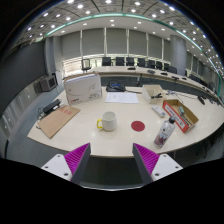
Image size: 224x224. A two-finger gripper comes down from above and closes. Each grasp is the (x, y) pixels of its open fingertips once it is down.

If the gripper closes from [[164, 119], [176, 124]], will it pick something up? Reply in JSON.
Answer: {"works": true}

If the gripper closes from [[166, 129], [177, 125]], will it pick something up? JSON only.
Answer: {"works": false, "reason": "slips"}

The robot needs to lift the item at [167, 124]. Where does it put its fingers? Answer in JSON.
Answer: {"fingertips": [[162, 121], [176, 123]]}

